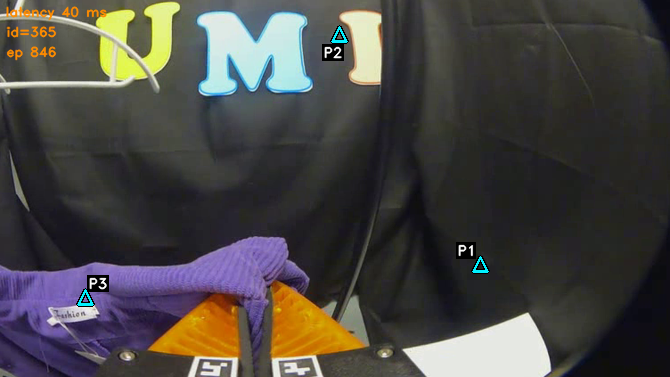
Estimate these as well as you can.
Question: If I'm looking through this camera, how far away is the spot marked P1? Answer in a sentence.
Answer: From the lens, the spot marked P1 is about 72.3cm away.

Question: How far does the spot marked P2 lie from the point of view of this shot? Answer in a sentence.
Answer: Seen from the camera, the spot marked P2 lies at a depth of 77.9cm.

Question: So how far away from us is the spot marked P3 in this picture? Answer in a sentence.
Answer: The distance between the camera and the spot marked P3 comes out to 11.8cm.

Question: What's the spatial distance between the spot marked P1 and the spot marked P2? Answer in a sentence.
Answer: Measured in 3D, the distance from the spot marked P1 to the spot marked P2 is 88.2cm.

